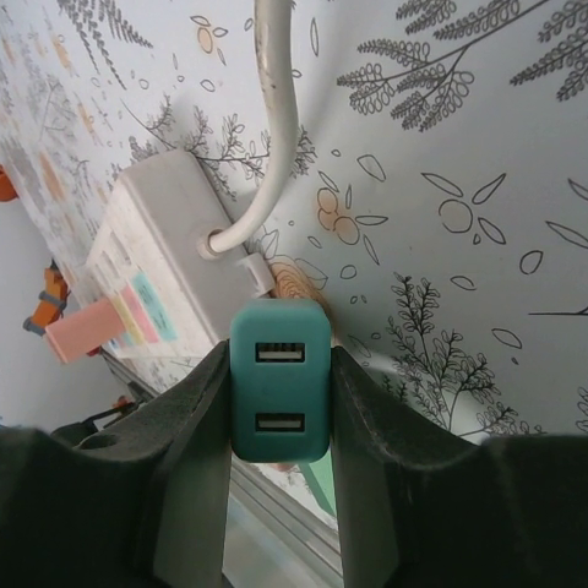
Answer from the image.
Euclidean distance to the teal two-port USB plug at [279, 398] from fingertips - 1.2 in
